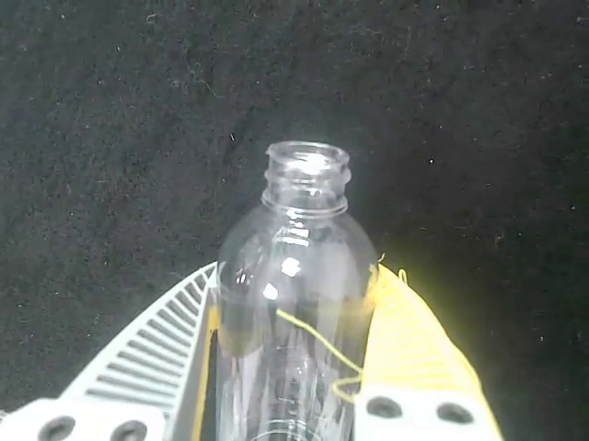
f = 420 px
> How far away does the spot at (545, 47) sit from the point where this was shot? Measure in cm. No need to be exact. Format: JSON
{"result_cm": 16}
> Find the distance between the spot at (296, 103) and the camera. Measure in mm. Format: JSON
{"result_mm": 176}
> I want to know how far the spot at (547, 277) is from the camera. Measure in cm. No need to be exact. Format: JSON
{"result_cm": 17}
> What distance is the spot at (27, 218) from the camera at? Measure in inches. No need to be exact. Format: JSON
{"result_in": 8}
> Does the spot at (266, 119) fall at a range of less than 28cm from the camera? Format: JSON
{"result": true}
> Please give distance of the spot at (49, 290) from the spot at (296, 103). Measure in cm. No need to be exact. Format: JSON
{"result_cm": 15}
